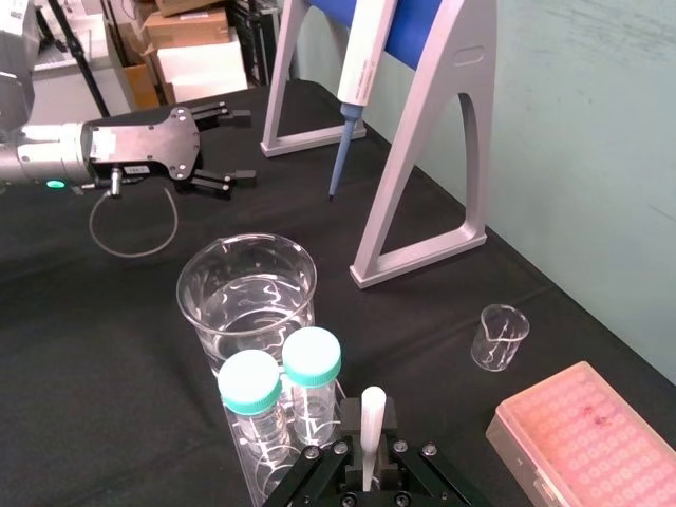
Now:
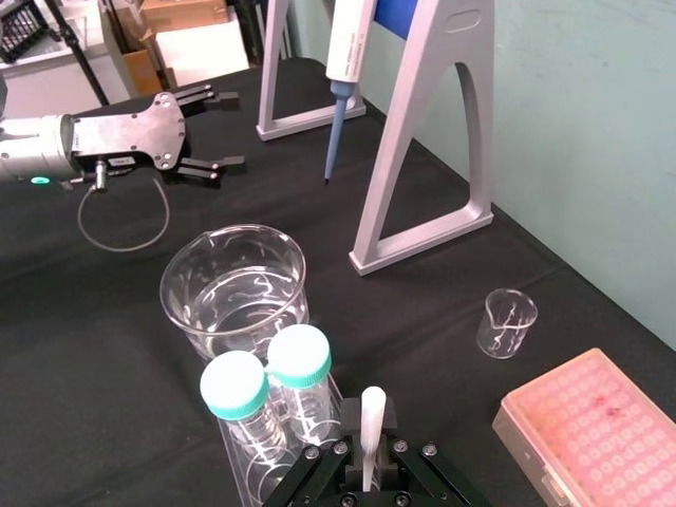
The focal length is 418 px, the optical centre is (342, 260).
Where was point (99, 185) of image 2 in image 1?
[114, 191]
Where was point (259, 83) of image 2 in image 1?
[266, 102]
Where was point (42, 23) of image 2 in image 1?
[48, 34]
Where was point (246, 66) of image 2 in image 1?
[245, 85]
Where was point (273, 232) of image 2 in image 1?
[286, 242]
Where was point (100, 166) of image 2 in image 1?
[116, 173]
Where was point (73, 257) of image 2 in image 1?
[77, 260]
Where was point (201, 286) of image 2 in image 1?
[214, 289]
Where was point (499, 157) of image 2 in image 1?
[489, 184]
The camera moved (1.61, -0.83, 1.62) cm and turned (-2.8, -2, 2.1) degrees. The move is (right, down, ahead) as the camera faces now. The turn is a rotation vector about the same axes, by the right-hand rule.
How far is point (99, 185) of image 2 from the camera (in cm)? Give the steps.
Match in image 1: (114, 191)
Lens distortion: small
Without the rotation = (114, 191) rotated by (2.8, 2, -2.1) degrees = (128, 179)
Disparity in x = 128 − 99 = 29 px
Pixels from centre = 128 − 342 = -214 px
Depth = (focal length × move right − pixels from centre × move ahead) / disparity = (418 × 1.61 − (-214) × 1.62) / 29 = (672.98 − (-346.68)) / 29 = 1019.66 / 29 = 35.2 cm
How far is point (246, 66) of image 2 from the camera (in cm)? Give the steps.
Match in image 1: (245, 85)
Lens distortion: small
Without the rotation = (245, 85) rotated by (2.8, 2, -2.1) degrees = (252, 65)
Disparity in x = 252 − 246 = 6 px, too small to triangulate
Estimated depth ≈ 159.7 cm
